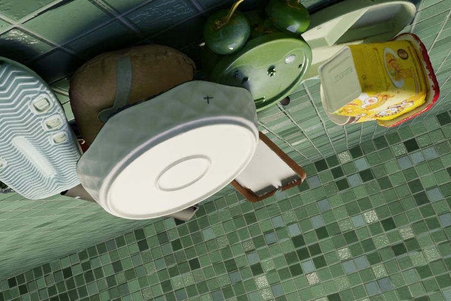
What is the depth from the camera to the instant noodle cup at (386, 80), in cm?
69.5
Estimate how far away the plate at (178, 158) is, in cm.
52.9
